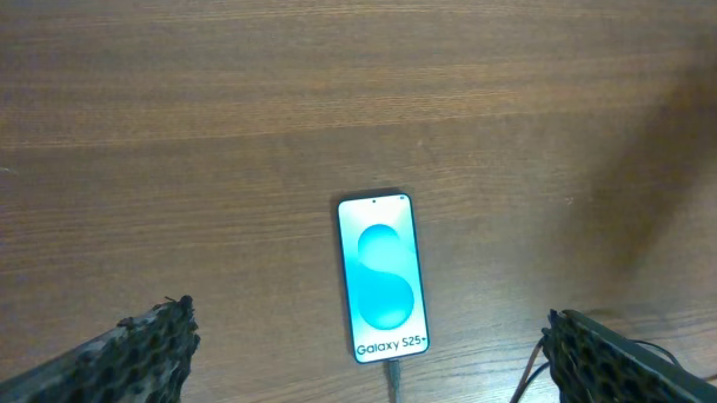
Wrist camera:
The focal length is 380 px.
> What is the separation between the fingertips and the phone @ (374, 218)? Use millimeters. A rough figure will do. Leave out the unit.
282
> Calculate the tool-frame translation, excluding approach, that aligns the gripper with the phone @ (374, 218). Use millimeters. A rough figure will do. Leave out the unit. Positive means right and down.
[-2, 118]
